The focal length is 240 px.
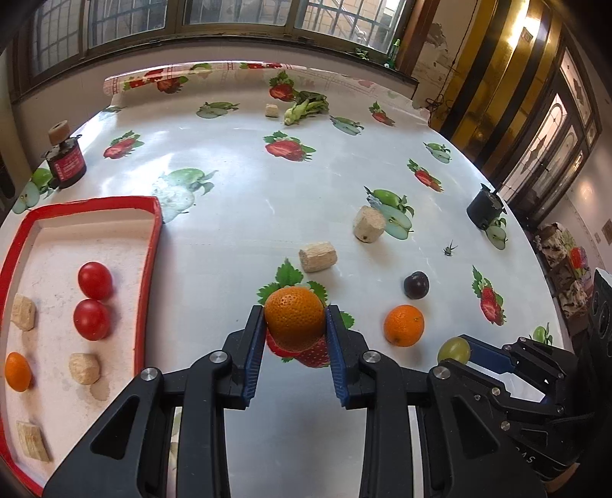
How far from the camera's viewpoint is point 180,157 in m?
0.272

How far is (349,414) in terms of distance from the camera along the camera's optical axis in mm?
141

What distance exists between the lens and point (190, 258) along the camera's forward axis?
19.3 cm

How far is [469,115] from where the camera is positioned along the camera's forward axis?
2.957 feet

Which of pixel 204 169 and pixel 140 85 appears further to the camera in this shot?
pixel 140 85

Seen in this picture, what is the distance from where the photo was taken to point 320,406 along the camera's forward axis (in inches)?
5.62

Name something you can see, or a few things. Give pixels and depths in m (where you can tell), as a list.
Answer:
- dark jar [65,163]
- red-rimmed tray [147,268]: 0.150 m
- black cup [484,209]: 0.308 m
- green plum [454,349]: 0.127 m

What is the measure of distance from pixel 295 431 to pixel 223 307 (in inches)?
4.28

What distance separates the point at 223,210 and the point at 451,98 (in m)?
1.561

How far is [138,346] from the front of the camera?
0.386 feet

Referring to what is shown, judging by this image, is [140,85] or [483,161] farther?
[483,161]

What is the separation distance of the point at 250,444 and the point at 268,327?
93 millimetres

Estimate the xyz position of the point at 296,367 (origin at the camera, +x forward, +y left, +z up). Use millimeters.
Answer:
(158, -2, -85)

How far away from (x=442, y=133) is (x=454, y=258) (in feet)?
4.451

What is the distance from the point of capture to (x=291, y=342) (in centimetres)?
11.0

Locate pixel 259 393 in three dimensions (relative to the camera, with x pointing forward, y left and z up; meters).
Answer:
(0.142, 0.024, -0.099)

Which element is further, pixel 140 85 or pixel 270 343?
pixel 140 85

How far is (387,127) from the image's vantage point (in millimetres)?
492
